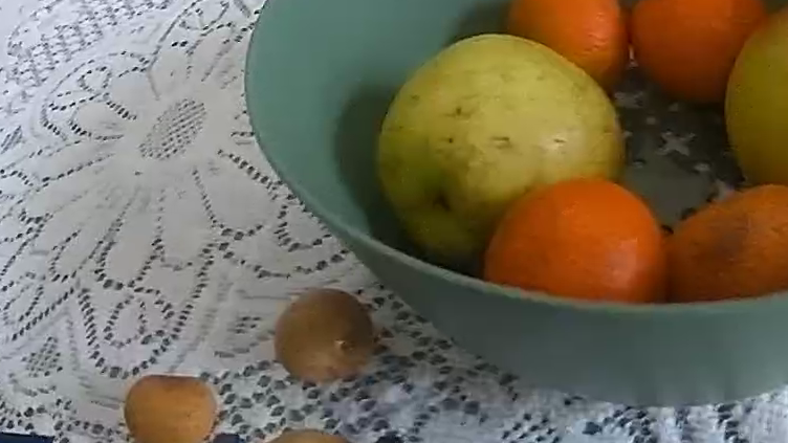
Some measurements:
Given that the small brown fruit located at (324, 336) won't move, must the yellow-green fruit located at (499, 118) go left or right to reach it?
left

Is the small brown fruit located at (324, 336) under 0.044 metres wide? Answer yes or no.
yes

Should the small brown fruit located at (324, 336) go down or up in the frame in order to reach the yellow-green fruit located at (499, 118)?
up

